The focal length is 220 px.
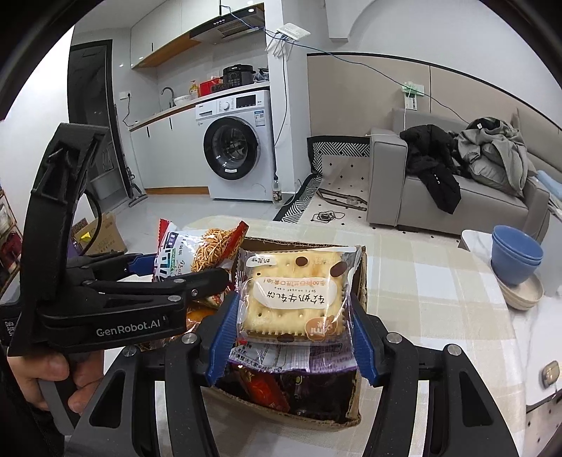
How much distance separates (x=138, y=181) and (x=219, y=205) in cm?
152.8

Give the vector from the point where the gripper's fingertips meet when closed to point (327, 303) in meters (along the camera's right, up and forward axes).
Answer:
(0.018, 0.005, -0.021)

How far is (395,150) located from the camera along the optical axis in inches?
41.56

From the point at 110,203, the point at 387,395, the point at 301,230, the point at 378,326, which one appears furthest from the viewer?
the point at 110,203

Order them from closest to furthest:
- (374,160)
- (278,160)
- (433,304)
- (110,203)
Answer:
(433,304) → (374,160) → (278,160) → (110,203)

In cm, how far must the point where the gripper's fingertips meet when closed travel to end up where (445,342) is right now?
25.5

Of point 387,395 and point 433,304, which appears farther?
point 433,304

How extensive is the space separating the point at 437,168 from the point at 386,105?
0.958m

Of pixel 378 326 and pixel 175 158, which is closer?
pixel 378 326

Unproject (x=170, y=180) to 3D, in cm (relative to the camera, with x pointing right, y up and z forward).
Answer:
(-138.8, 72.9, 213.3)

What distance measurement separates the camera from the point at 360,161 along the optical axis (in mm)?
1851

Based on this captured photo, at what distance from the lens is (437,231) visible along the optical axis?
125.2 cm

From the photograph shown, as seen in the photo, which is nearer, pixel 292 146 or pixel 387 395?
pixel 387 395

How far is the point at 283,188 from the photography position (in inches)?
69.22

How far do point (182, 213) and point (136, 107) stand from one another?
1.769 m

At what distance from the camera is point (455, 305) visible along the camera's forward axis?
0.875 ft

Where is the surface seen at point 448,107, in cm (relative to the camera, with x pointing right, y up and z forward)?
(141.3, 122.6, 124.5)

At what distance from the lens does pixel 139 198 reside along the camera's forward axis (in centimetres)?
230.2

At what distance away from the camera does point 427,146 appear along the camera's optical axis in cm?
102.6

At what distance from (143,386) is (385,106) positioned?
7.065ft

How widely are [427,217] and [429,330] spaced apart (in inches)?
47.10

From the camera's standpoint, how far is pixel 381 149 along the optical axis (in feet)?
3.574

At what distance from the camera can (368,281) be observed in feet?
1.096

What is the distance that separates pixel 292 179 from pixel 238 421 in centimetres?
170.2

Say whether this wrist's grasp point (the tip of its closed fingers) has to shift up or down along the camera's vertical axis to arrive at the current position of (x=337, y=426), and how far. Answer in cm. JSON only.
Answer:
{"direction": "down", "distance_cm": 7.8}

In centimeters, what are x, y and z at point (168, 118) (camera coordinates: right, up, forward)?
(-124.7, 127.6, 166.6)

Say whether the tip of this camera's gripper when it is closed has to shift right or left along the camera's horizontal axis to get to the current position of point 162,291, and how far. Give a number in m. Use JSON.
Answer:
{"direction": "left", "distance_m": 0.071}
